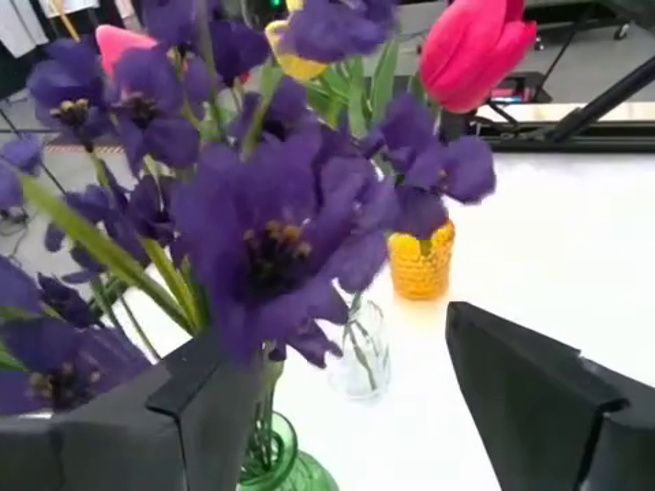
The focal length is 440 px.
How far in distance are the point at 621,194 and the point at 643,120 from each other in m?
0.196

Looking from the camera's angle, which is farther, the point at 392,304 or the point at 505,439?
the point at 392,304

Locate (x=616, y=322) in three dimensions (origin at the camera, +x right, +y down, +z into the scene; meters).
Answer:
(0.274, 0.073, 0.427)

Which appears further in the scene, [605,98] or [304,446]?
[605,98]

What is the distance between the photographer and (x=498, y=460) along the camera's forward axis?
3.30 inches

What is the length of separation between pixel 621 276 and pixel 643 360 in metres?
0.107

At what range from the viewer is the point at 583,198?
578 mm

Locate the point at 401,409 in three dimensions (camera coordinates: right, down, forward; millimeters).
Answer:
(65, 145, 391)

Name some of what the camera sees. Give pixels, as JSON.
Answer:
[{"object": "blooms", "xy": [279, 246]}]

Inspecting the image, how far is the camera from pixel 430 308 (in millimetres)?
474

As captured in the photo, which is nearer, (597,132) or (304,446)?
(304,446)

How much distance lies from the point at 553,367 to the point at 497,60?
0.471 ft

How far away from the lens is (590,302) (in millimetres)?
450

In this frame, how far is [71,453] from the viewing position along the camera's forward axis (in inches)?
1.45

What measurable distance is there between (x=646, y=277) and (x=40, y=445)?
1.814ft

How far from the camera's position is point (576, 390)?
2.52 inches

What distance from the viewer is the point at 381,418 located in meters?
0.388

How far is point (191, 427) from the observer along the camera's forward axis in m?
0.063
